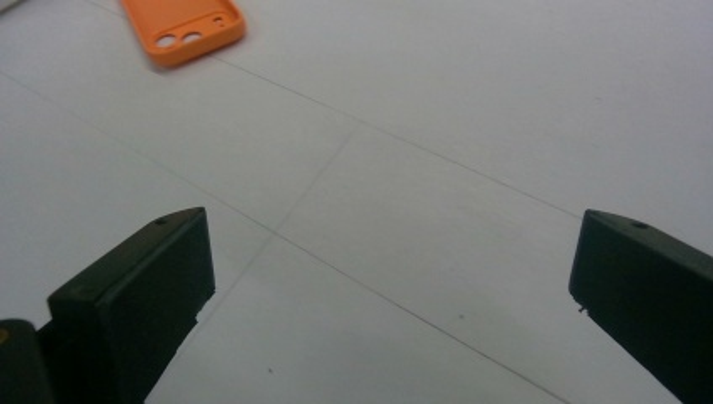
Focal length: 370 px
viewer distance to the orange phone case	28.6 cm
